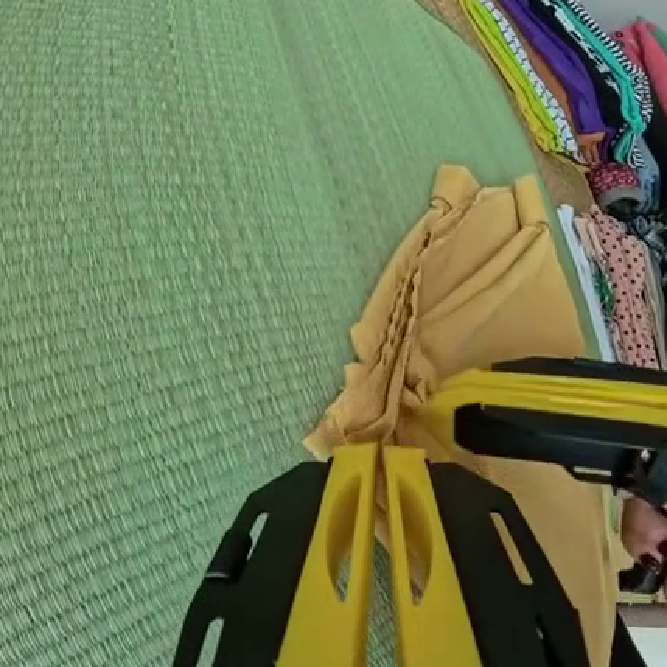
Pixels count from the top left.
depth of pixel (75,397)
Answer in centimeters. 10.7 cm.
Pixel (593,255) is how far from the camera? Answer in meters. 0.470 m.
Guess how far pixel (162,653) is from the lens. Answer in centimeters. 9.3 cm.
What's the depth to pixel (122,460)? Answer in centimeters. 10.9 cm.
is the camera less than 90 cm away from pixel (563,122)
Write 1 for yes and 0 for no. 1
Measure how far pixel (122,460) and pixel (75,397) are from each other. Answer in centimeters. 2.2 cm.
